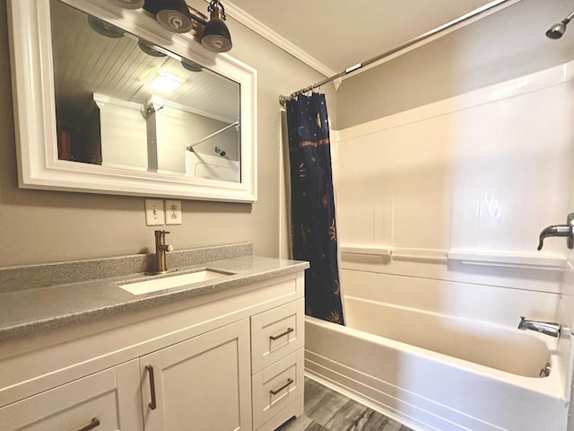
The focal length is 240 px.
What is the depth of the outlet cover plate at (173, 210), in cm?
125.2
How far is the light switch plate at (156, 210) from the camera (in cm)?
118.8
